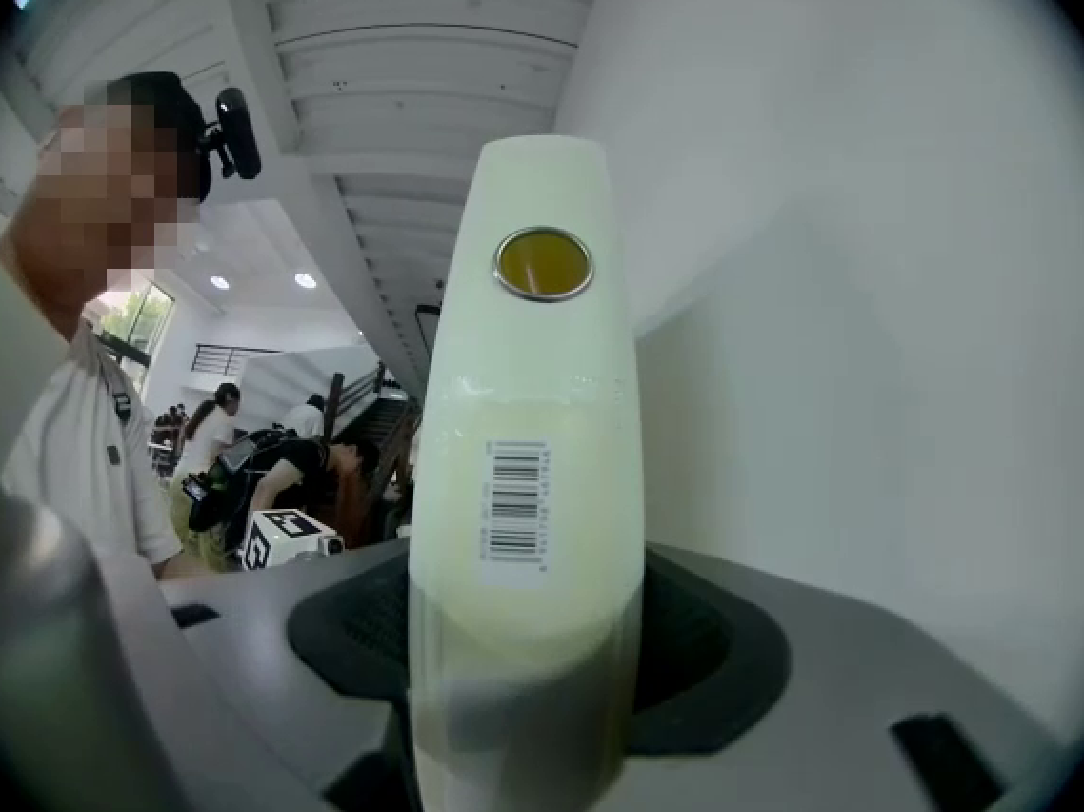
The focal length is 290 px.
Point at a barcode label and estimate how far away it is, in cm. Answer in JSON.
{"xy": [511, 498], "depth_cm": 7.4}
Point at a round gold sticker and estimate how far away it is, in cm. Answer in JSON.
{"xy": [536, 265], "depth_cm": 9.4}
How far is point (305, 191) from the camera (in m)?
1.056
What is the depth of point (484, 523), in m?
0.072
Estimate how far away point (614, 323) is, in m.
0.089
